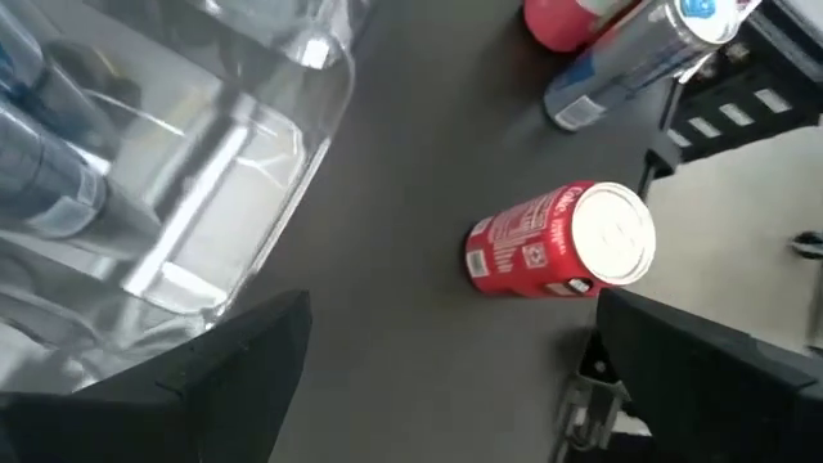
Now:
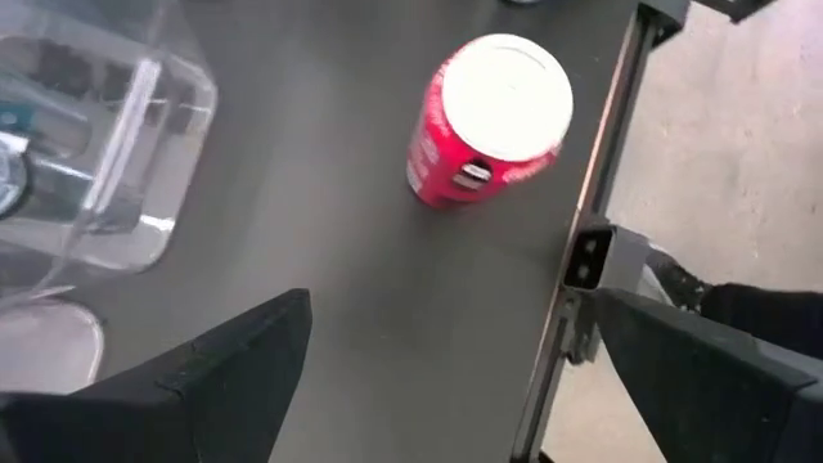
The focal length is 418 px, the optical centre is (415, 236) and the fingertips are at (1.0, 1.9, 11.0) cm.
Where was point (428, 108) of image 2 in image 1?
[549, 227]
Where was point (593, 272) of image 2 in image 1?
[609, 366]
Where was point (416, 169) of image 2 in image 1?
[490, 259]
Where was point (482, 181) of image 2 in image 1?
[577, 293]
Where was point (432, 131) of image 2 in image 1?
[548, 245]
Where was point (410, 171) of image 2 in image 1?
[478, 258]
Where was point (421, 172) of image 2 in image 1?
[497, 265]
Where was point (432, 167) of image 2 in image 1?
[523, 268]
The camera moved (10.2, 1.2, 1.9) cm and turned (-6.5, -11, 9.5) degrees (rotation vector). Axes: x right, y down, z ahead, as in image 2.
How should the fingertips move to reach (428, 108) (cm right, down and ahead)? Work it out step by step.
Match in image 1: (549, 227)
Lens distortion: small
With the camera's turn undone = (549, 227) rotated by (6.5, 11, -9.5) degrees = (639, 145)
Parallax in x = 639 - 428 = 211 px
Pixels from centre = 639 - 415 = 224 px
Depth = (focal length · move right - pixels from centre · move ahead) / parallax = (418 · 10.2 - 224 · 1.9) / 211 = (4263.6 - 425.6) / 211 = 3838 / 211 = 18.2 cm
Right of the camera = (x - centre x) · depth / focal length = (428 - 415) · 18.2 / 418 = 0.6 cm
Down from the camera = (y - centre y) · depth / focal length = (108 - 236) · 18.2 / 418 = -5.6 cm
Offset = (right, down, depth) - fingertips = (0.6, -5.6, 18.2) - (1.0, 1.9, 11.0) = (-0.4, -7.5, 7.2) cm
Between the fingers? no
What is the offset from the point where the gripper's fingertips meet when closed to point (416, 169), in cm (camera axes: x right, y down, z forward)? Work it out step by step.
Match in image 1: (490, 259)
Lens distortion: small
With the camera's turn undone = (490, 259) rotated by (6.5, 11, -9.5) degrees = (576, 191)
Parallax in x = 576 - 416 = 160 px
Pixels from centre = 576 - 415 = 161 px
Depth = (focal length · move right - pixels from centre · move ahead) / parallax = (418 · 10.2 - 161 · 1.9) / 160 = (4263.6 - 305.9) / 160 = 3957.7 / 160 = 24.7 cm
Right of the camera = (x - centre x) · depth / focal length = (416 - 415) · 24.7 / 418 = 0.1 cm
Down from the camera = (y - centre y) · depth / focal length = (169 - 236) · 24.7 / 418 = -4.0 cm
Offset = (right, down, depth) - fingertips = (0.1, -4.0, 24.7) - (1.0, 1.9, 11.0) = (-0.9, -5.9, 13.7) cm
Between the fingers? no
